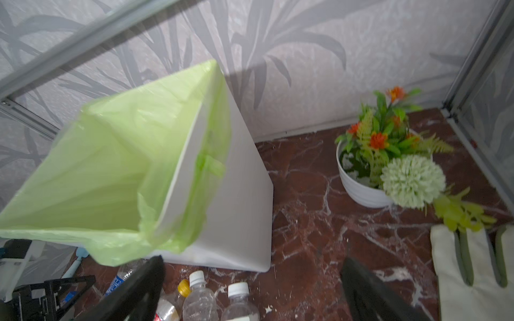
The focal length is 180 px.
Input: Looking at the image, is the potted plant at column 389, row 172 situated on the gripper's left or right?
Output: The answer is right.
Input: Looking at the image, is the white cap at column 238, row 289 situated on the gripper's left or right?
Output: The answer is left.
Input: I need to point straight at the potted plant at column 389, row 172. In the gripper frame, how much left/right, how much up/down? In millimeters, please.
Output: Aligning the claw with the potted plant at column 389, row 172 in the gripper's own frame takes 189 mm right and 33 mm down.
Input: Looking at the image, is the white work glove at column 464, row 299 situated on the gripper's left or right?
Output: The answer is right.
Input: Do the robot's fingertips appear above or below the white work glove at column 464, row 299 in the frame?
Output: The robot's fingertips appear above the white work glove at column 464, row 299 in the frame.
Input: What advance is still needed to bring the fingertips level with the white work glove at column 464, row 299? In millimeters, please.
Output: That'd be 82 mm.
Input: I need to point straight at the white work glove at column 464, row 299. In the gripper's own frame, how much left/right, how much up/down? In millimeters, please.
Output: Move the gripper 306 mm right and 190 mm down.
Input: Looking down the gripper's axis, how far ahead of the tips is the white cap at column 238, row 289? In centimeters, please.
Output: It's 14.2 cm.
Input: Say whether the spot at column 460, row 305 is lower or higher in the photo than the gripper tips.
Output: The spot at column 460, row 305 is lower in the photo.
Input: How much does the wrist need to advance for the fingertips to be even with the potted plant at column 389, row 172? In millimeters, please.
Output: 146 mm in the pointing direction.
